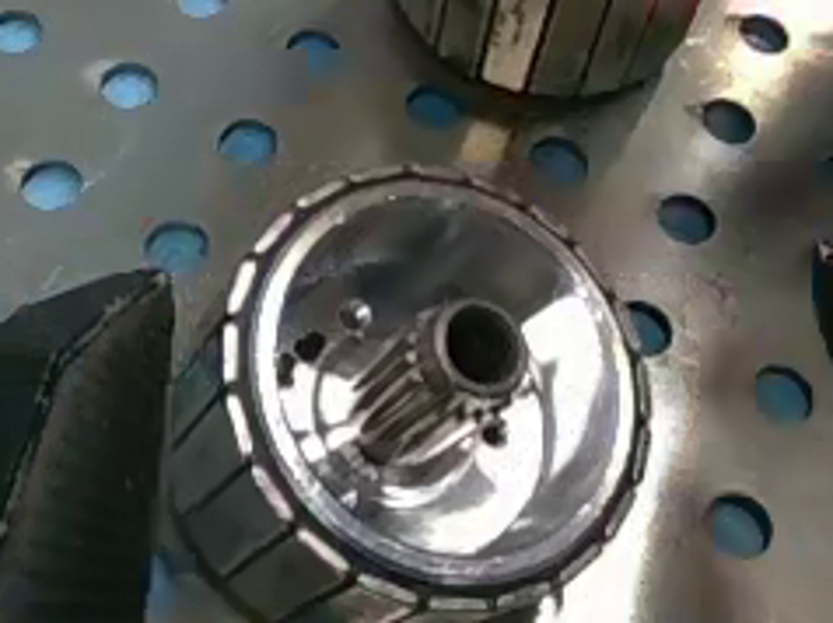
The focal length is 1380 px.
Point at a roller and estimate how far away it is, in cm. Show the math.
Location: (418, 414)
Opposite edges: (218, 316), (606, 541)
Size in the image = √((606 - 218)² + (541 - 316)²) = 449 px
Physical size ≈ 3.6 cm
Distance = focal length × physical size / size in the image = 1380 × 3.6 / 449 = 11.1 cm
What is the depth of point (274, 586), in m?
0.113
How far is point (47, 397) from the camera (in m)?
0.079
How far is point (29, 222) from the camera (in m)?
0.160
